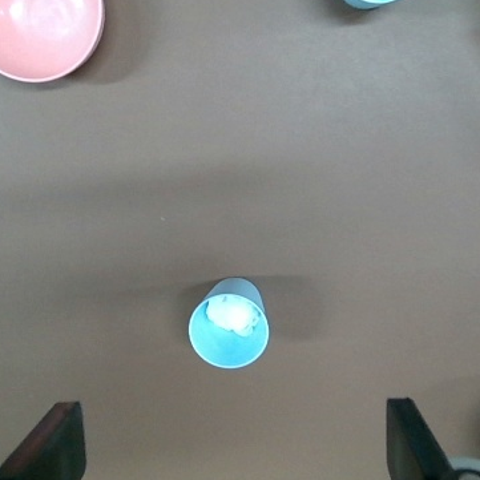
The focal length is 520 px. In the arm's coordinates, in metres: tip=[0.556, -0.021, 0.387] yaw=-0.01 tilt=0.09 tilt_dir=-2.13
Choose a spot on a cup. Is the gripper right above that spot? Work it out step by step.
Cup: at (230, 333)
Where the gripper would land: (273, 204)
Offset right in the picture ≈ -0.048 m
Offset up in the picture ≈ -0.134 m
Picture right, in the arm's axes = (cos(yaw), sin(yaw)) = (cos(-0.01), sin(-0.01)) = (1.000, -0.010)
Picture up, in the arm's axes = (-sin(yaw), cos(yaw)) = (0.010, 1.000)
Move = offset right × picture right + offset up × picture up = -0.048 × (1.000, -0.010) + (-0.134) × (0.010, 1.000) = (-0.049, -0.134) m
New position = tip + move = (0.556, -0.021) + (-0.049, -0.134) = (0.507, -0.155) m
Distance to move = √((-0.049)² + (-0.134)²) = 0.143 m
Lined up (within 0.02 m)? 0.143 ≥ 0.02, so no
